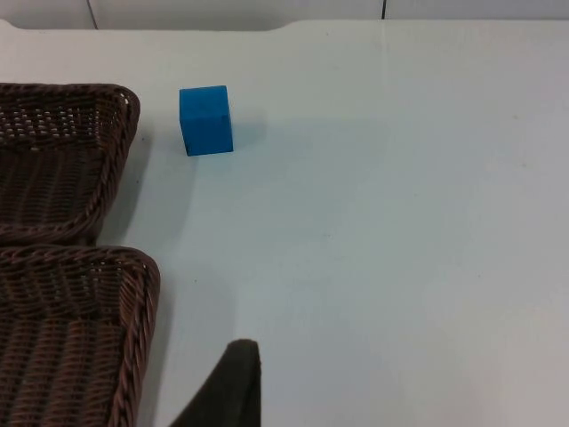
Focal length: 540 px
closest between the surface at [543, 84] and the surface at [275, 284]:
The surface at [275, 284]
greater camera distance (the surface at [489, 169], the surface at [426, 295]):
The surface at [489, 169]
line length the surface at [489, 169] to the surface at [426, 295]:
172 millimetres
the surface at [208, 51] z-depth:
700 millimetres
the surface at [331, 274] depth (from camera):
467 millimetres
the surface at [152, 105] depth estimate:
630 millimetres
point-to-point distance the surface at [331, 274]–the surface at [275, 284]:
49 millimetres
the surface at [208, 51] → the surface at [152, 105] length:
124 millimetres
